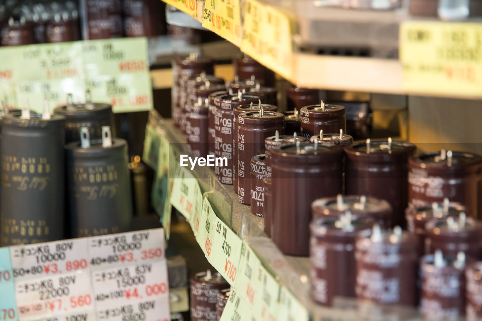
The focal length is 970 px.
Query: Work out which of the price tag at pixel 48,259 and the green price tag at pixel 226,252 is closer to the camera.
Result: the green price tag
Query: Pixel 298,99 or the cylindrical capacitor at pixel 301,190, farther from camera?
Result: pixel 298,99
Query: I want to know how far pixel 193,122 is from the camera. (Unit: cm) Roughly is fine. Don't use digits.
Result: fifty-five centimetres
Query: Compute the depth of pixel 100,234 in camera coordinates. (Unit: cm) Roughly is fine. Don't use digits.
Result: fifty-five centimetres
